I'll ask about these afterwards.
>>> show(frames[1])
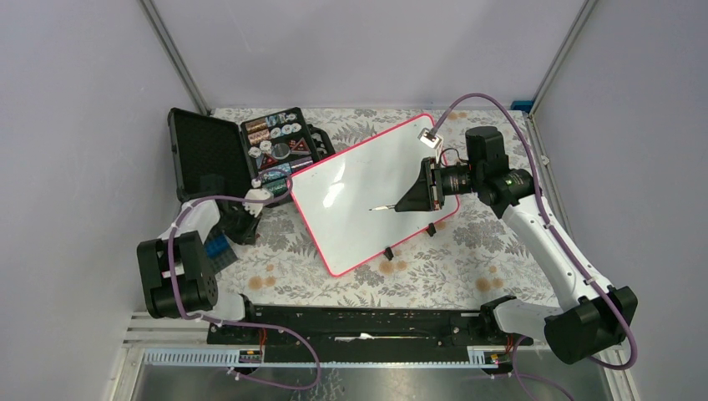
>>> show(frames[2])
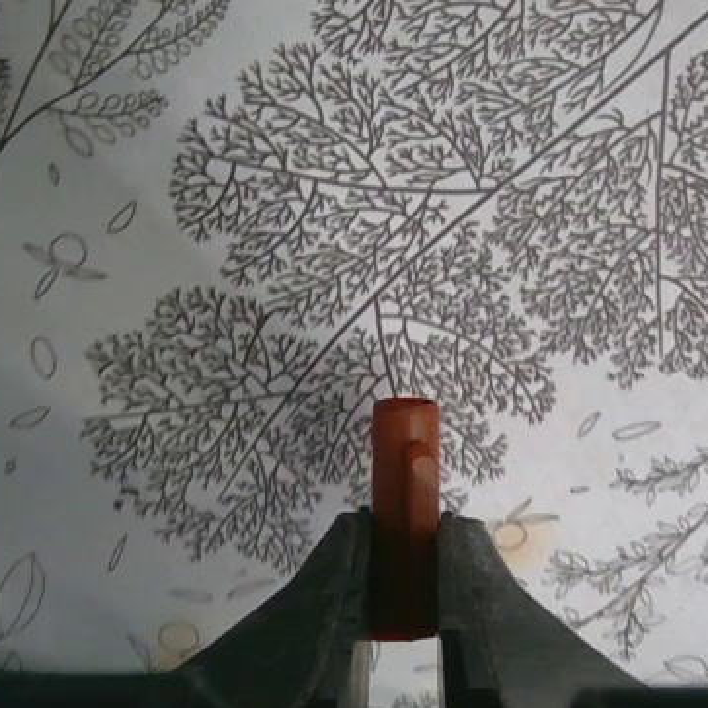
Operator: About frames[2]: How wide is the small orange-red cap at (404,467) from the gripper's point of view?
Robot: about 11 millimeters
